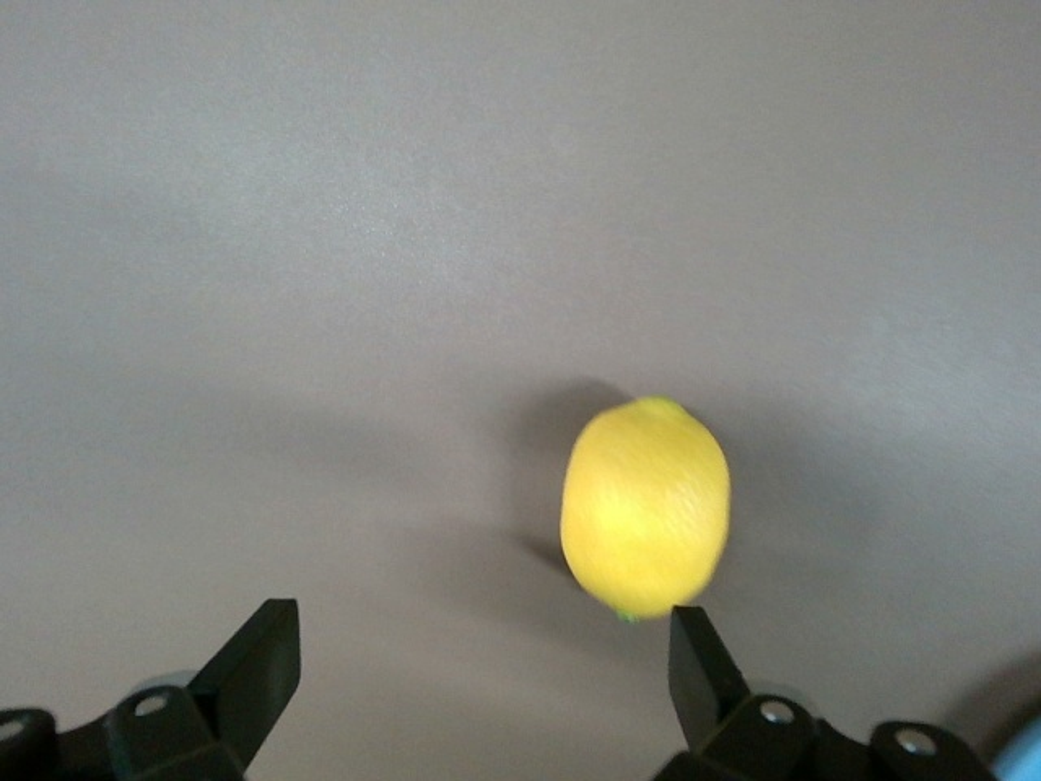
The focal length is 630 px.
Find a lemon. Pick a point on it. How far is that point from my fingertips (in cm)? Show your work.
Where the fingertips would meet: at (486, 635), depth ≈ 16.4 cm
Lemon: at (644, 508), depth ≈ 21.8 cm
Ahead = object depth - fingertip depth = 21.8 - 16.4 = 5.4 cm
Right of the fingertips ≈ 5.2 cm
Down from the fingertips ≈ -2.4 cm
Distance = √(ahead² + right² + down²) = √(5.4² + 5.2² + (-2.4)²) = 7.9 cm
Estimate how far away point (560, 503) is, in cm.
28.2
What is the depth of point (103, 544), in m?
0.293
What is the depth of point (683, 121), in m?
0.259
